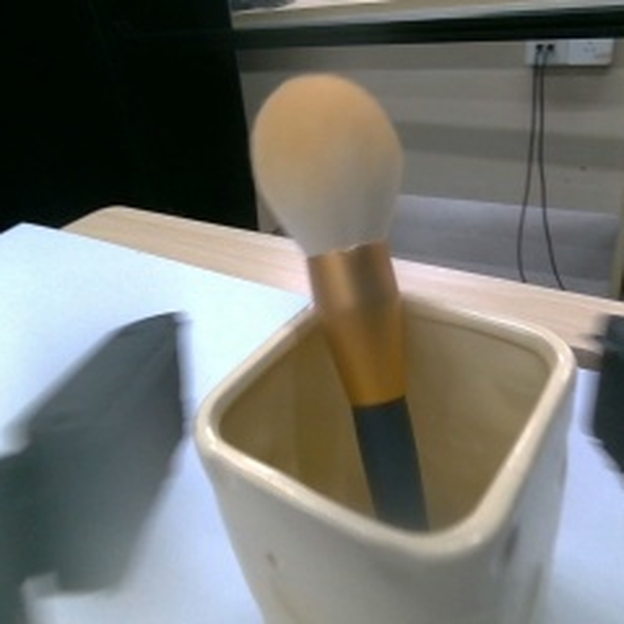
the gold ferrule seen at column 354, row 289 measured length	1.8 inches.
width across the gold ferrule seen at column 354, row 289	0.9 inches.
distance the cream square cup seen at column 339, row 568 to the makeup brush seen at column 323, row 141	4.1 inches.
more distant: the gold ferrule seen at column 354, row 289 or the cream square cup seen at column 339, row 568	The gold ferrule.
